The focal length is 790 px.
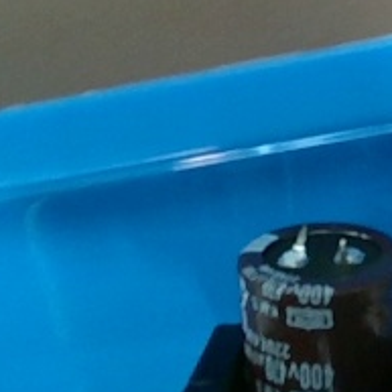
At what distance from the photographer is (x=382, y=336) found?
0.432 feet

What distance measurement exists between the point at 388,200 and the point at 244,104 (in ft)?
0.163

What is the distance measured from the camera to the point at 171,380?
0.196 m

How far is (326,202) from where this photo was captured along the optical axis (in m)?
0.170

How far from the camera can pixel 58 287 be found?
0.635 feet

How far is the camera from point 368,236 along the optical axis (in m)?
0.144

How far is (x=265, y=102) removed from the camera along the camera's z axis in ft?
0.435

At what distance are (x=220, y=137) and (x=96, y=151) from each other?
22 mm

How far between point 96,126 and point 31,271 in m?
0.063

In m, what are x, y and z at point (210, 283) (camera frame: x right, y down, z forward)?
(0.004, 0.019, 0.184)

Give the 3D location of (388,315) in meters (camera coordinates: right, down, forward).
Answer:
(0.032, 0.020, 0.132)

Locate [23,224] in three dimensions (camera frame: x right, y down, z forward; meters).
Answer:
(-0.037, 0.006, 0.190)

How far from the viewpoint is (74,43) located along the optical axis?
0.578ft

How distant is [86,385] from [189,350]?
2.7 cm

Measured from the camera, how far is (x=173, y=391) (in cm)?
19.7

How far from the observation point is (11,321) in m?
0.200
